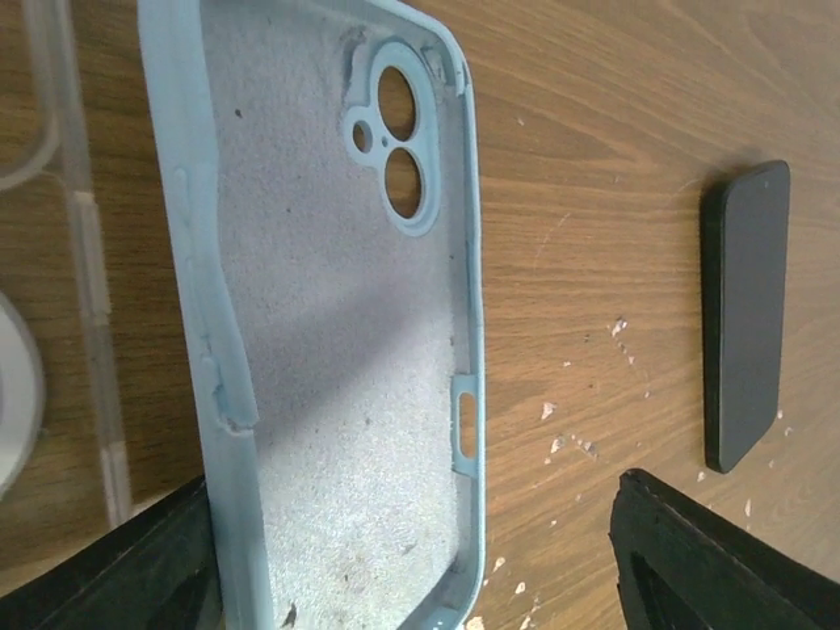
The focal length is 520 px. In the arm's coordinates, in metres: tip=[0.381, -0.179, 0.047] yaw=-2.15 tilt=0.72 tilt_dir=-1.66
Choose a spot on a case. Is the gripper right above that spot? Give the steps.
Case: at (334, 324)
Where the gripper would land: (348, 460)
Error right in the image ≈ -0.002 m
Error up in the image ≈ 0.032 m
Image right, in the arm's axes = (cos(yaw), sin(yaw)) = (cos(-2.15), sin(-2.15)) = (-0.547, -0.837)
Image up, in the arm's axes = (-sin(yaw), cos(yaw)) = (0.837, -0.547)
Move = error right * image right + error up * image up = -0.002 * (-0.547, -0.837) + 0.032 * (0.837, -0.547) = (0.028, -0.016) m
New position = tip + move = (0.381, -0.179) + (0.028, -0.016) = (0.409, -0.195) m
Length of the move = sqrt(0.028^2 + (-0.016)^2) = 0.032 m
Lined up (within 0.02 m)? 0.032 >= 0.02, so no
